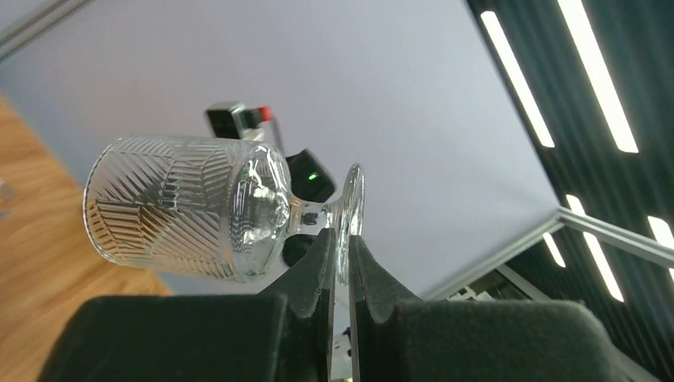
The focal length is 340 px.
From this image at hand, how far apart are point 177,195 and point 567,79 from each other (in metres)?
2.670

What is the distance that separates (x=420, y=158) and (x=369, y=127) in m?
0.149

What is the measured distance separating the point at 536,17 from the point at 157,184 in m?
2.693

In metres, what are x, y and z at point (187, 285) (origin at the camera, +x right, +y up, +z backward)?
(-0.388, -0.226, -0.852)

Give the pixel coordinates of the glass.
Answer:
(183, 207)

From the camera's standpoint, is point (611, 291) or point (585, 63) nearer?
point (585, 63)

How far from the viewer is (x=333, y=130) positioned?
812 mm

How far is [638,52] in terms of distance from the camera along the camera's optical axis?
1694 millimetres

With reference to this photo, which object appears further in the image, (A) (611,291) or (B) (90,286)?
(A) (611,291)

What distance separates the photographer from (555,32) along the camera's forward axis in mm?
2107

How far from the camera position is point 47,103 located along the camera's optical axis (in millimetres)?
733

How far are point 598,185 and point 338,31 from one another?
253.5 cm

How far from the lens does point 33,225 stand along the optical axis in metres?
0.578

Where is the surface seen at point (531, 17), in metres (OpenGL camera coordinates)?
(1.241, 1.165, -2.239)

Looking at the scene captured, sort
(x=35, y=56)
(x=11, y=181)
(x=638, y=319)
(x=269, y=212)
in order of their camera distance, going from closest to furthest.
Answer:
(x=269, y=212) → (x=11, y=181) → (x=35, y=56) → (x=638, y=319)

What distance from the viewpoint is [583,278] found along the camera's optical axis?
11.759ft

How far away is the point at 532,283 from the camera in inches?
188.85

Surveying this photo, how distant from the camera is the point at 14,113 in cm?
70.8
